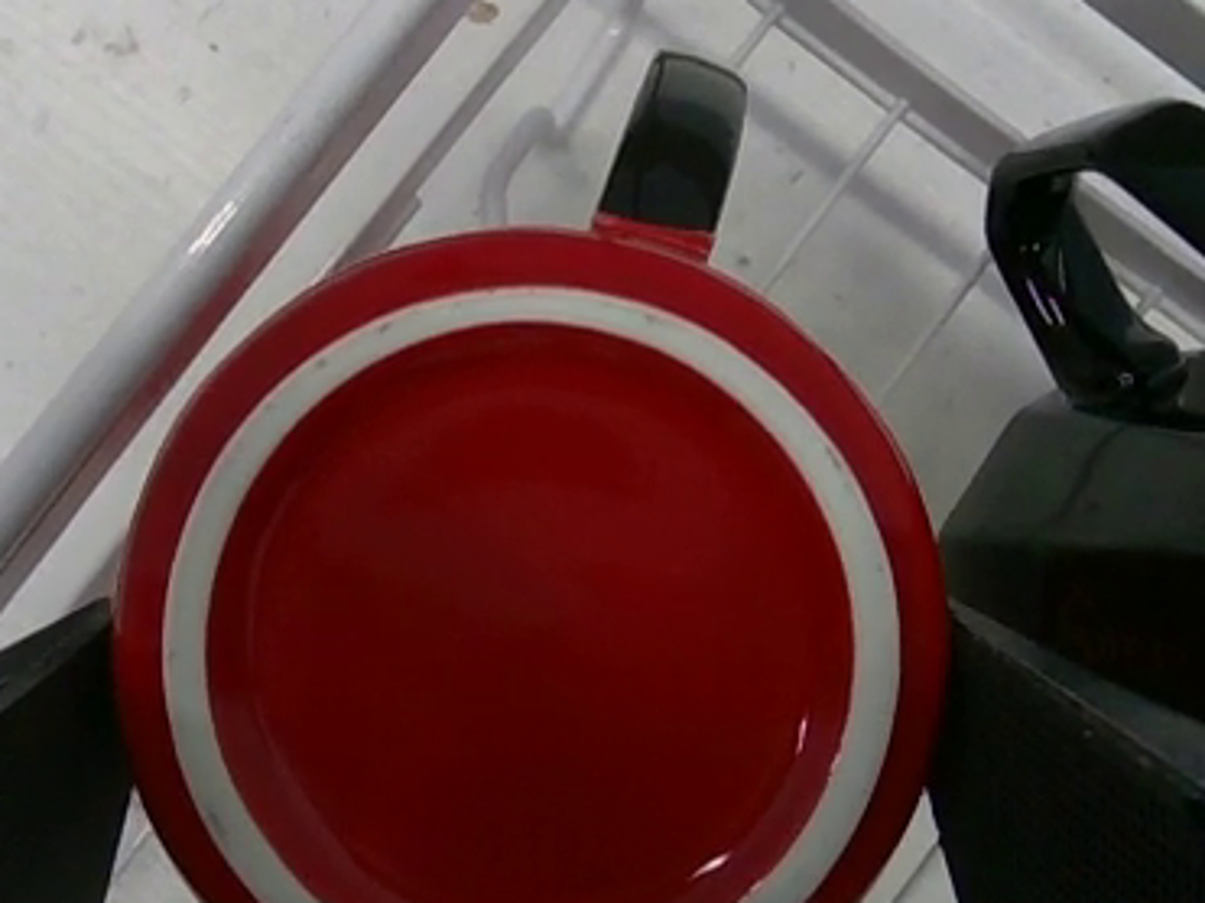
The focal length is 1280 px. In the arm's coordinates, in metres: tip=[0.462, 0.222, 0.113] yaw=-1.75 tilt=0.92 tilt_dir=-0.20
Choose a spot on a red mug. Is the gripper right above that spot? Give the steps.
Red mug: pixel (537, 635)
Spot straight below the gripper: (517, 580)
Offset right in the picture ≈ 0.001 m
Offset up in the picture ≈ -0.003 m
Picture right, in the arm's axes = (cos(yaw), sin(yaw)) = (cos(-1.75), sin(-1.75)) = (-0.178, -0.984)
Picture up, in the arm's axes = (-sin(yaw), cos(yaw)) = (0.984, -0.178)
Move = offset right × picture right + offset up × picture up = 0.001 × (-0.178, -0.984) + (-0.003) × (0.984, -0.178) = (-0.003, 0.000) m
Goal = tip + move = (0.462, 0.222) + (-0.003, 0.000) = (0.459, 0.222) m
Distance to move = √((-0.003)² + 0.000²) = 0.003 m
Lined up (within 0.02 m)? 0.003 < 0.02, so yes
